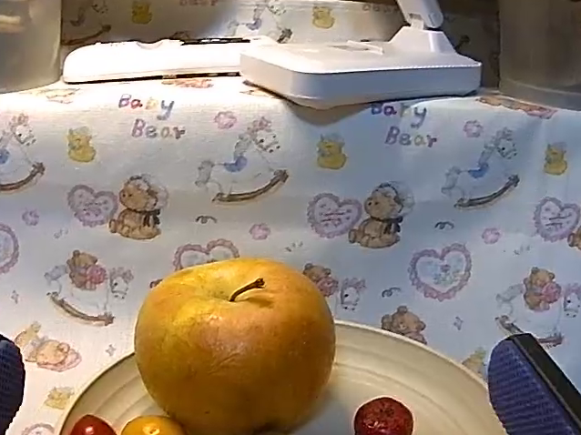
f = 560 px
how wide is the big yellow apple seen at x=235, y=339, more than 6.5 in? No.
